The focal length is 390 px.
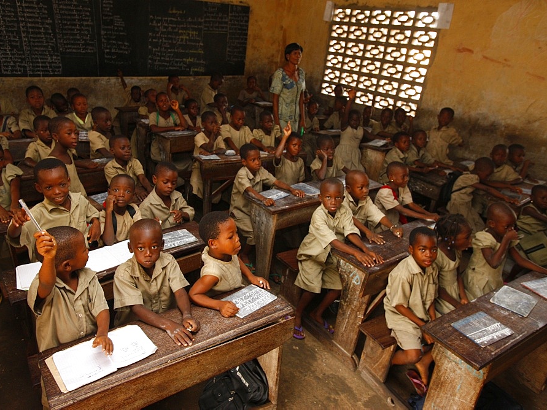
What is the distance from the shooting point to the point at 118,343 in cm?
165

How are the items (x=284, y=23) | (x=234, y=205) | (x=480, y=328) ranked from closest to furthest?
(x=480, y=328), (x=234, y=205), (x=284, y=23)

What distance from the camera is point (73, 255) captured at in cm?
171

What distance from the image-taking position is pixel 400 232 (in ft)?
9.78

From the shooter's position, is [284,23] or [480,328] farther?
[284,23]

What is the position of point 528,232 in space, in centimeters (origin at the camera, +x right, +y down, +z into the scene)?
(259, 28, 396)

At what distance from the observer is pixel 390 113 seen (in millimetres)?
5907

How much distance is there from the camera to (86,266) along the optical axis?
2186 millimetres

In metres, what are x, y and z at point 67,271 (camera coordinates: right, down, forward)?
(-0.93, 0.30, 1.74)

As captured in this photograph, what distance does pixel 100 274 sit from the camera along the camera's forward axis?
7.00 feet

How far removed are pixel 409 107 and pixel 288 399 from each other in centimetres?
517

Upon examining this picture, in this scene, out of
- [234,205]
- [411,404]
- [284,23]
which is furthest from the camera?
[284,23]

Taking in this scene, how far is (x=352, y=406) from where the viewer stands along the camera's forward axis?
2463 millimetres

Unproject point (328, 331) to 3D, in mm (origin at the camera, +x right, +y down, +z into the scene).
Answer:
(422, 966, 2969)

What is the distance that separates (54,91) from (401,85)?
5.49 meters

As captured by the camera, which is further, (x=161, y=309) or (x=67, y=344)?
(x=161, y=309)

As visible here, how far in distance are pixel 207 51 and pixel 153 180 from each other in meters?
5.20

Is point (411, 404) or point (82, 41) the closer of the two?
point (411, 404)

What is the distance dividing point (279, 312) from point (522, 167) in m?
4.41

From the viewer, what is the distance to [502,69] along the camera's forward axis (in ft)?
17.1

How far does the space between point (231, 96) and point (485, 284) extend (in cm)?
649

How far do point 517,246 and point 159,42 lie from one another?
245 inches

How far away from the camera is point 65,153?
325 centimetres
